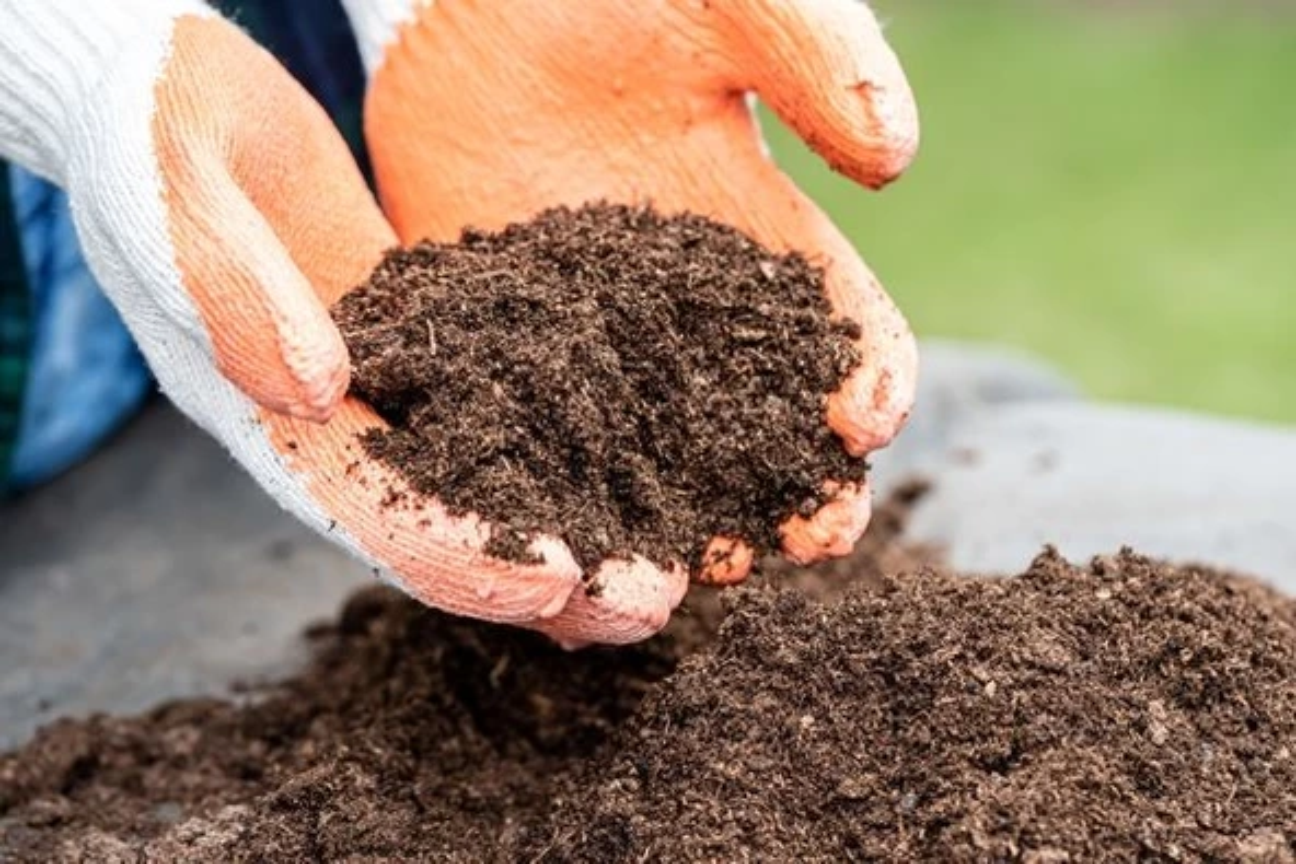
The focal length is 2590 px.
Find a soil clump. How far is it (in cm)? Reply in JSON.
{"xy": [605, 383], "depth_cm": 66.8}
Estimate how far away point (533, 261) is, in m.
0.69
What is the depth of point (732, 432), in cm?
68.0
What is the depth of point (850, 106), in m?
0.68
